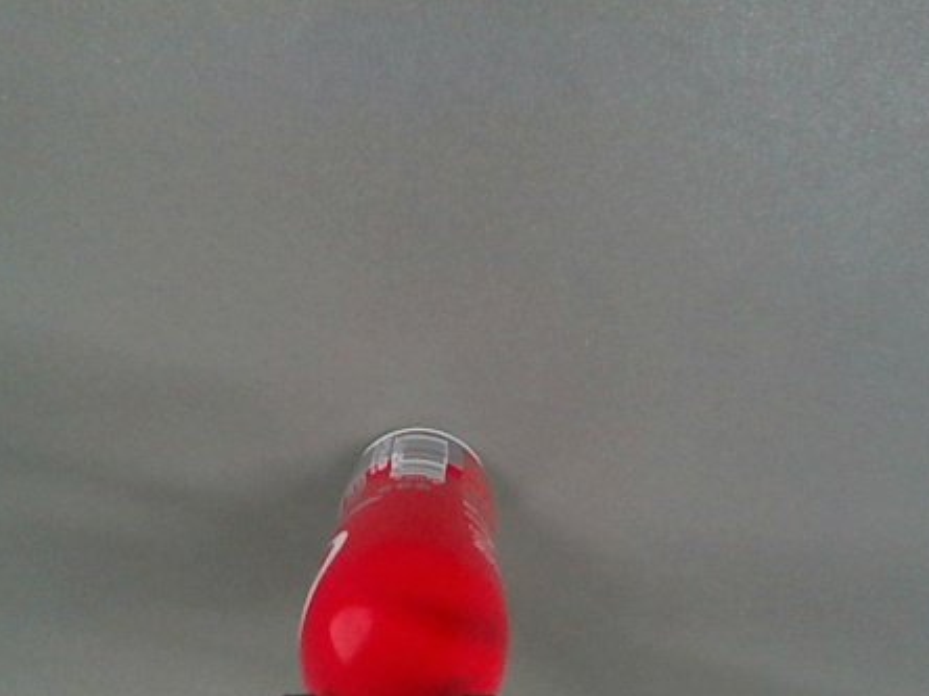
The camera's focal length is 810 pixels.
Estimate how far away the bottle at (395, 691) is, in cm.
16.7
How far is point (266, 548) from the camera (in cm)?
31.0
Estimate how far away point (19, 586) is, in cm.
31.6
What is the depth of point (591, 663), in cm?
32.4
